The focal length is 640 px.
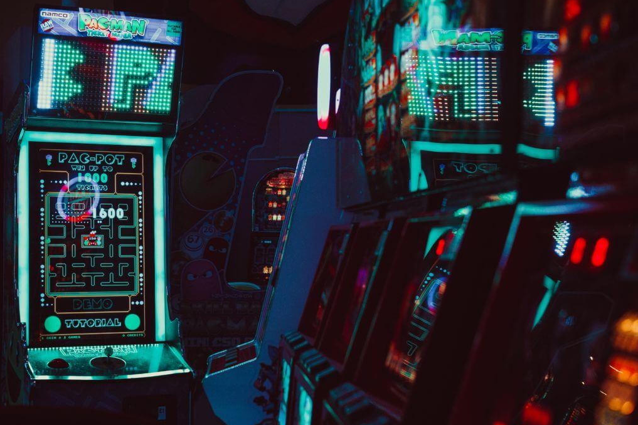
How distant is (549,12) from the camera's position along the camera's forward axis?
960 mm

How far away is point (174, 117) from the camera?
3081 mm

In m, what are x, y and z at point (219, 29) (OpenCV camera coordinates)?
(-1.24, -2.30, 8.04)

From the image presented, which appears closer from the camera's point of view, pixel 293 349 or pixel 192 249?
pixel 293 349

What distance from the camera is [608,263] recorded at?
117cm

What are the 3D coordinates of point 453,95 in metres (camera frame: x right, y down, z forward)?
(0.30, -0.26, 1.43)

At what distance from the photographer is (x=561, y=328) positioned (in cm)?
150

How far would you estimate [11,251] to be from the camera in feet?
9.64

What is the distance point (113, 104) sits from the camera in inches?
118

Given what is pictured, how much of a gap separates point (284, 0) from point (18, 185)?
19.4 ft

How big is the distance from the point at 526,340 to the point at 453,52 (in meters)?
0.69

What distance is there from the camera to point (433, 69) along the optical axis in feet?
4.96

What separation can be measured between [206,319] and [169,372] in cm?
429

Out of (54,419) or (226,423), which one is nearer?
(54,419)

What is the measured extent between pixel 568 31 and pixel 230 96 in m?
7.27

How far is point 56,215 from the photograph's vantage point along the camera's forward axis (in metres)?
2.97

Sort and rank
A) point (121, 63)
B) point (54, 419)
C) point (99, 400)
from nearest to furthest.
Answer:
point (54, 419), point (99, 400), point (121, 63)

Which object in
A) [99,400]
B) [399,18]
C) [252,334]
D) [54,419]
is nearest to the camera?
[54,419]

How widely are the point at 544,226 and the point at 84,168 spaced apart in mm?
2546

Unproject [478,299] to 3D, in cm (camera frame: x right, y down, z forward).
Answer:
(26, 14, 107)

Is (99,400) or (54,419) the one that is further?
(99,400)

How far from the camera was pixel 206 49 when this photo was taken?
315 inches

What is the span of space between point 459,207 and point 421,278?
830mm
